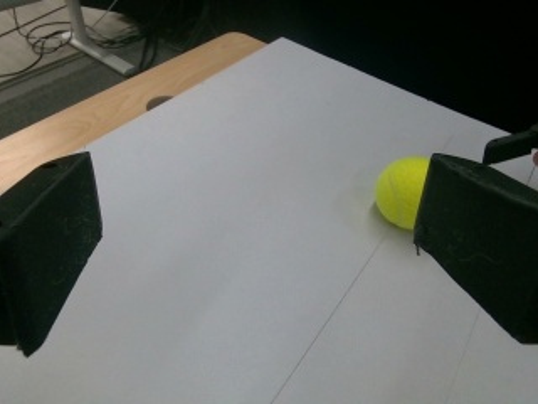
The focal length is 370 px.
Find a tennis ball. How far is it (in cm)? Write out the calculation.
Location: (402, 177)
Edges: (391, 221), (406, 158)
Apparent size = √((406 - 391)² + (221 - 158)²) = 65 px
Actual size ≈ 5.9 cm
Distance from the camera = focal length · actual size / apparent size = 370 · 5.9 / 65 = 33.6 cm
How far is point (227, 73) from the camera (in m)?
0.52
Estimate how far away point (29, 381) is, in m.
0.24
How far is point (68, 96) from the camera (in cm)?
157.9
